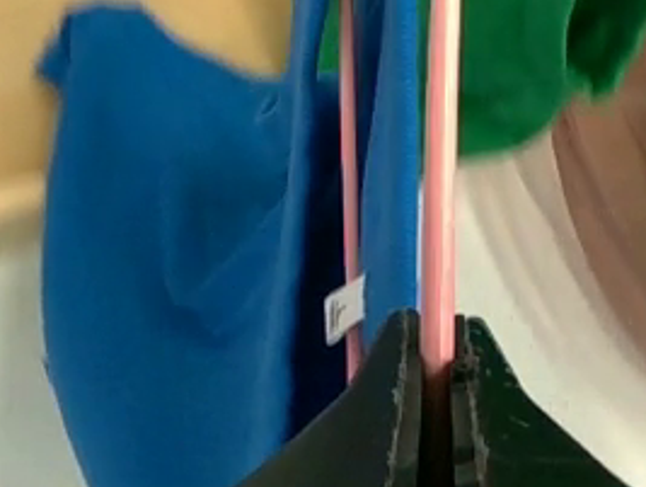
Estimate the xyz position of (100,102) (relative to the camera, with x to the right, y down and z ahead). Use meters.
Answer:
(-0.115, -0.074, 0.514)

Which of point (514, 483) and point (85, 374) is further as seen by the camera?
point (85, 374)

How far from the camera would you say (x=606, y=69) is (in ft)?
1.290

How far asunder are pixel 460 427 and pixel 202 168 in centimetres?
42.3

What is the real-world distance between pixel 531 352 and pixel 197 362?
0.214 meters

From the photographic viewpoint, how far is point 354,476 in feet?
0.279

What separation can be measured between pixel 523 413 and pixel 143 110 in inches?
17.54

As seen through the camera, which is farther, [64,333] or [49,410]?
[49,410]

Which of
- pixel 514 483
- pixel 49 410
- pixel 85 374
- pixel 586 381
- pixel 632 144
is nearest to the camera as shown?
pixel 514 483

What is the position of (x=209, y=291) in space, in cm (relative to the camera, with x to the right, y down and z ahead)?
(-5.6, 2.4, 48.8)

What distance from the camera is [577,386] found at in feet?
1.872

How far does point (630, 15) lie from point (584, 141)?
25.8 cm

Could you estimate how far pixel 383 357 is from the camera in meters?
0.122

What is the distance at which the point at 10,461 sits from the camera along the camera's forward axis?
19.20 inches

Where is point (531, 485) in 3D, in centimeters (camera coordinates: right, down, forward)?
(1.8, 2.1, 8.1)

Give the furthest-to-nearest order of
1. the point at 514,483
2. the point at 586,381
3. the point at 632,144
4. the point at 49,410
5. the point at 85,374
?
the point at 632,144 → the point at 586,381 → the point at 49,410 → the point at 85,374 → the point at 514,483

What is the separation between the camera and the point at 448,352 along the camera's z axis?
0.122 m

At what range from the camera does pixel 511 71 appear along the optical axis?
437mm

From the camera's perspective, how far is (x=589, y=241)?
1.777 ft

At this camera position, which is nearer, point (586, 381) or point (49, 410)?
point (49, 410)

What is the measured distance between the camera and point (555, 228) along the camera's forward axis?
24.18 inches

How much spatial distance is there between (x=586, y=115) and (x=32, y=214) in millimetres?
370

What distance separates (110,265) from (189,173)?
0.210ft
